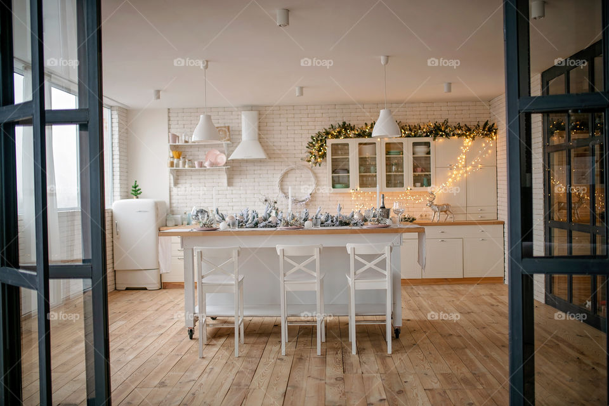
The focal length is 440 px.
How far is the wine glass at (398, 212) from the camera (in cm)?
482.0
